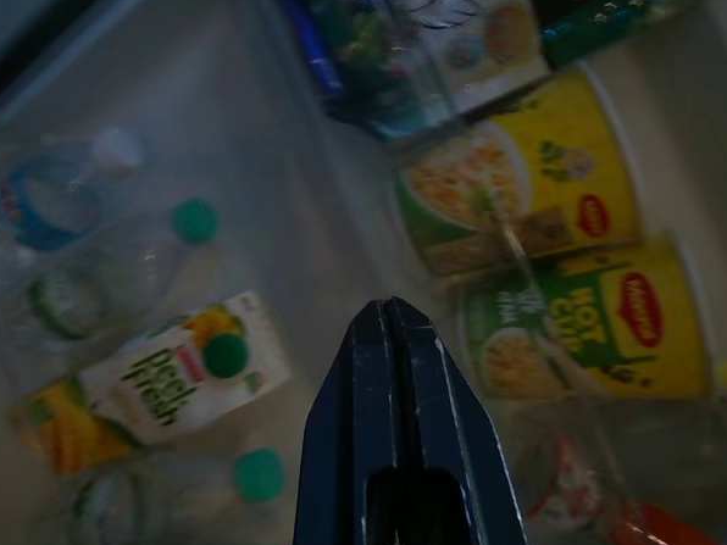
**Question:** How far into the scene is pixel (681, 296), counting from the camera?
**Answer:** Estimated at 0.213 meters.

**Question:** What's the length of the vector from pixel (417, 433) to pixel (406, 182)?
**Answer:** It comes to 0.201 meters.

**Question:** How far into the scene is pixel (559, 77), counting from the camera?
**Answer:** Its depth is about 0.237 meters.

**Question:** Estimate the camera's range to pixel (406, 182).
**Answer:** Estimated at 0.257 meters.

